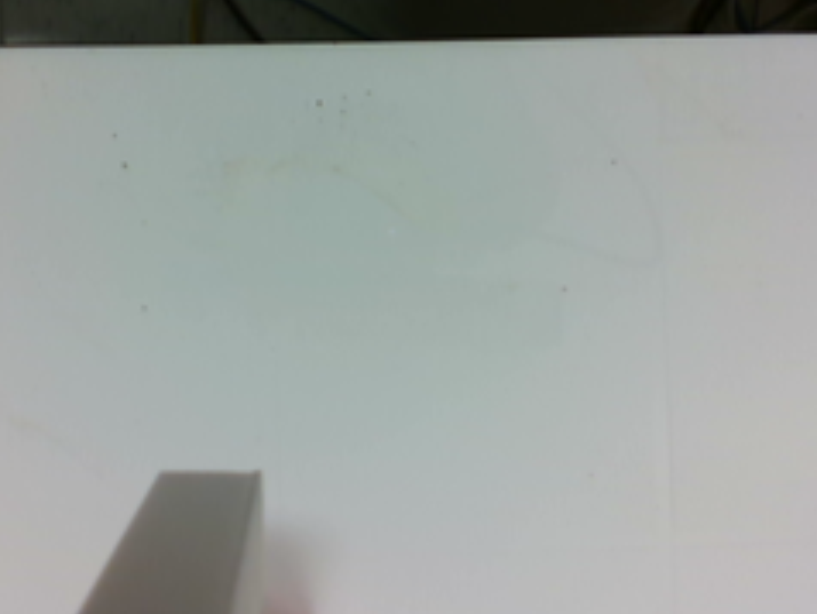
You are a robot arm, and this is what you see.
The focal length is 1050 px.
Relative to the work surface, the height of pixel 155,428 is 0.0 cm.
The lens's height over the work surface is 29.7 cm.
